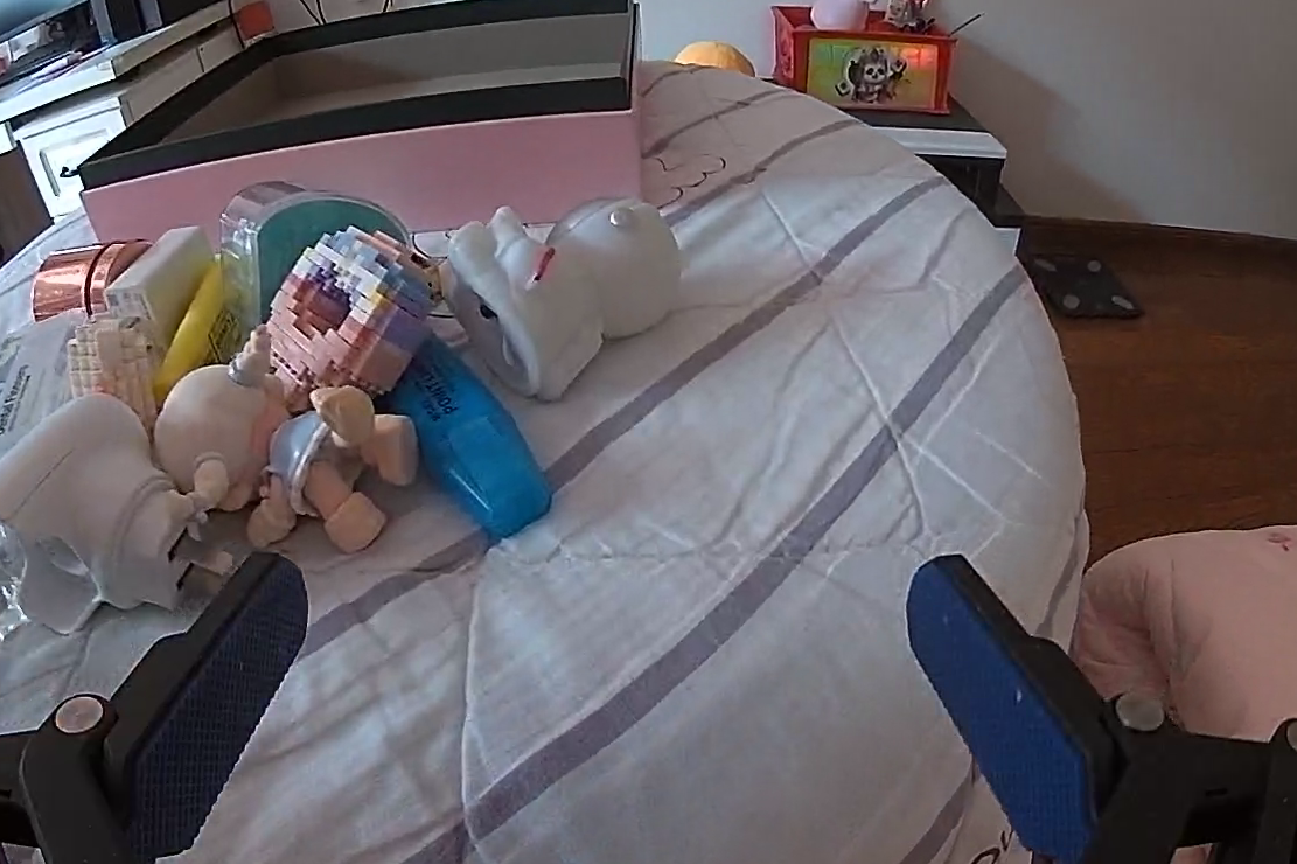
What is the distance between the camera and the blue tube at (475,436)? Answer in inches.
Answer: 7.1 inches
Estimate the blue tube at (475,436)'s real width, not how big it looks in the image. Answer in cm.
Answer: 2.6 centimetres
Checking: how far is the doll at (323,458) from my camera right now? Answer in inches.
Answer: 6.7 inches
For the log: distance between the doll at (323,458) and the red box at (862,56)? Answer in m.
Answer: 1.286 metres
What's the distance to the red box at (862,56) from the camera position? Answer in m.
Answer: 1.179 metres
